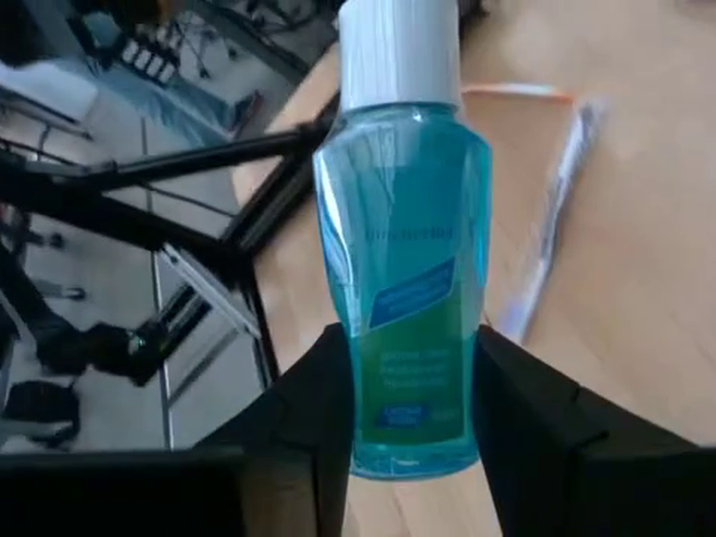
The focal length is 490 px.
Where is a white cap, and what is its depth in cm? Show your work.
Location: (399, 32)
Edge pixels: (342, 55), (459, 53)
Size in pixels = √((459 - 342)² + (55 - 53)²) = 117 px
Physical size ≈ 2.3 cm
Distance = focal length × physical size / size in pixels = 490 × 2.3 / 117 = 9.6 cm
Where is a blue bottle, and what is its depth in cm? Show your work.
Location: (403, 161)
Edge pixels: (322, 240), (488, 240)
Size in pixels = 488 - 322 = 166 px
Physical size ≈ 3.2 cm
Distance = focal length × physical size / size in pixels = 490 × 3.2 / 166 = 9.4 cm
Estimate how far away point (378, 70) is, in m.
0.092
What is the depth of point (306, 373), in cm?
7.9
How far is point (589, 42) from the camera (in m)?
0.376
